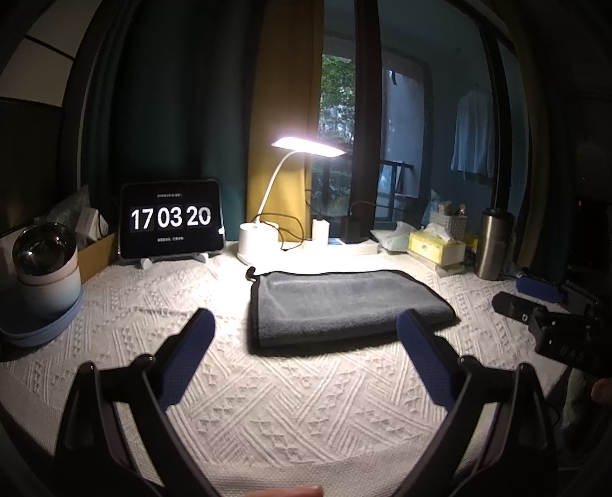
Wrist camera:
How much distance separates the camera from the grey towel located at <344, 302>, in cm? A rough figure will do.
34 cm

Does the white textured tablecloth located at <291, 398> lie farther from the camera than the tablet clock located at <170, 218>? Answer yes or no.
No

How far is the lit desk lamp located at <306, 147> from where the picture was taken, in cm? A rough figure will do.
39 cm

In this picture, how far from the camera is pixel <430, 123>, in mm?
1954 mm

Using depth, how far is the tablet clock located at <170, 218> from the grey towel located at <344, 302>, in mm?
405 mm

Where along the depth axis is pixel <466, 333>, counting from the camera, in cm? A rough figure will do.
27 cm

